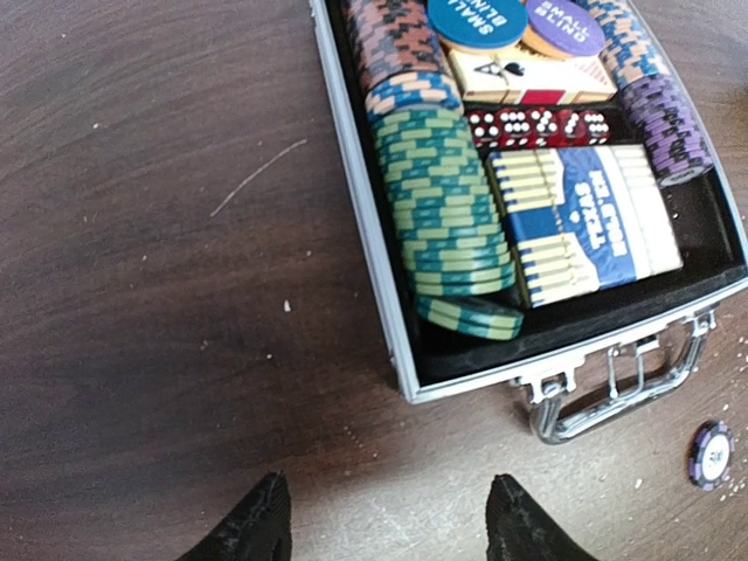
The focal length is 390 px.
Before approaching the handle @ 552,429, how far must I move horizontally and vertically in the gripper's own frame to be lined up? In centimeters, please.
Move 6.8 cm right and 2.4 cm down.

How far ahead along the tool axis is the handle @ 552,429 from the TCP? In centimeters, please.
4.7 cm in the pointing direction.

